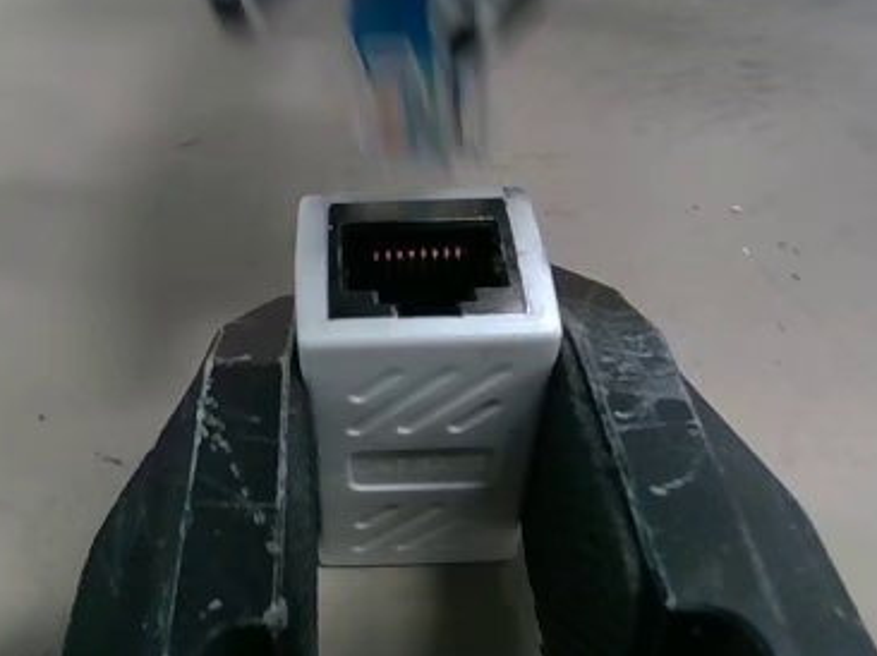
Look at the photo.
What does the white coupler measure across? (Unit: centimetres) 2.0 centimetres.
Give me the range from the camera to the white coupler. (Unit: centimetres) 7.6 centimetres.
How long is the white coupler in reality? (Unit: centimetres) 3.4 centimetres.
